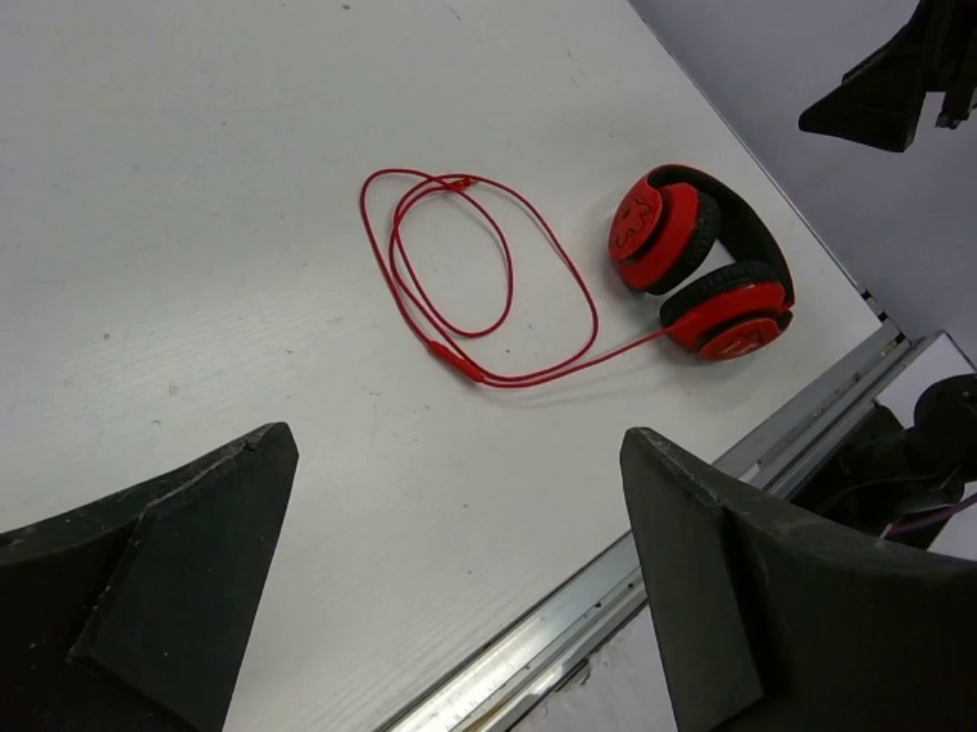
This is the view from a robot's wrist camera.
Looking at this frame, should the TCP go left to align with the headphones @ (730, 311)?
no

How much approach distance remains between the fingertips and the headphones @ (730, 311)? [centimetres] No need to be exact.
Roughly 22 centimetres.

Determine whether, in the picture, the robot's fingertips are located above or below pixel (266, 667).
Above.

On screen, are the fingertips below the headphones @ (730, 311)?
Yes.

